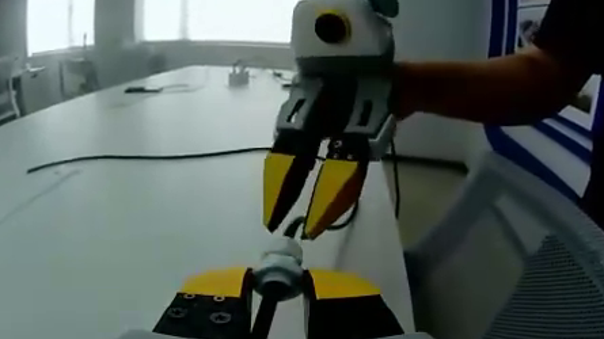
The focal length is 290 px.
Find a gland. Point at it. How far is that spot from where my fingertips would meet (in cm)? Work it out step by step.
Where the fingertips would meet: at (284, 274), depth ≈ 11.6 cm
Gland: at (278, 271), depth ≈ 11.0 cm
Ahead = object depth - fingertip depth = 11.0 - 11.6 = -0.6 cm
Right of the fingertips ≈ -0.3 cm
Down from the fingertips ≈ -0.4 cm
Distance = sqrt(ahead^2 + right^2 + down^2) = sqrt((-0.6)^2 + (-0.3)^2 + (-0.4)^2) = 0.8 cm
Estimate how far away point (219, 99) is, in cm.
105.9
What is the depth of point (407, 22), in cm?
202.8
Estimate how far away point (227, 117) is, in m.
0.842
